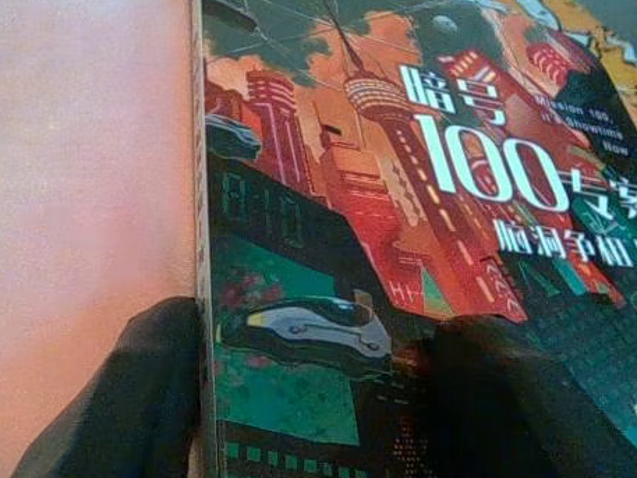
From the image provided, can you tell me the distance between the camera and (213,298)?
0.307ft

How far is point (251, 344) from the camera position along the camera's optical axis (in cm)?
9.1

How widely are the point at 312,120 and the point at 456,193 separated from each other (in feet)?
0.13

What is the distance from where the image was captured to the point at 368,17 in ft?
0.55

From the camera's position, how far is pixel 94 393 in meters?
0.07

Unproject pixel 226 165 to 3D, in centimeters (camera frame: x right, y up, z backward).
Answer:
(-1.8, 1.5, -11.2)

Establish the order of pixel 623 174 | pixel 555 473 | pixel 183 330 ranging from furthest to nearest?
1. pixel 623 174
2. pixel 183 330
3. pixel 555 473

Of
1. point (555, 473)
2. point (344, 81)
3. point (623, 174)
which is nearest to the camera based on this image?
point (555, 473)

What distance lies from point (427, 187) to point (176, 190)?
0.06 m

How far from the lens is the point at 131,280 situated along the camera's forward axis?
112mm

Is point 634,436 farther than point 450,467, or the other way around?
point 634,436

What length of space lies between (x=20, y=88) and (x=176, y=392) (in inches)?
3.83

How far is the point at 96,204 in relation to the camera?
0.12m

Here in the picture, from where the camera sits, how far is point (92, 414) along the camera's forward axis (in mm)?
66

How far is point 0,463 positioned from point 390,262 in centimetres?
7.8

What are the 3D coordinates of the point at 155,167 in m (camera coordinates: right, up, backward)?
(-0.039, 0.017, -0.132)

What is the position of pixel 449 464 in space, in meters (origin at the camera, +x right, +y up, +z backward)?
(0.022, -0.038, -0.093)

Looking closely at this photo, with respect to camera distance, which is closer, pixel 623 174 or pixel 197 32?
pixel 197 32

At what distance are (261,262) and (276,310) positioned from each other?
1.0cm

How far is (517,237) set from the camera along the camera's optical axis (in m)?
0.14

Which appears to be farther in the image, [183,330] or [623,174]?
[623,174]

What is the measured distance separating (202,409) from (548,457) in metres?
0.05

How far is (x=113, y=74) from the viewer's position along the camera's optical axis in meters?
0.15
